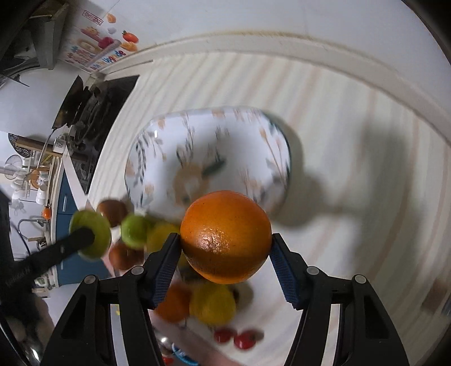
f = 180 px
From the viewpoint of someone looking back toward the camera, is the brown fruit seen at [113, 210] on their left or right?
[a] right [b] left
a
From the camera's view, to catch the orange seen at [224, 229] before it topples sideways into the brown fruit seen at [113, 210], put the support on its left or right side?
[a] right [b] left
b
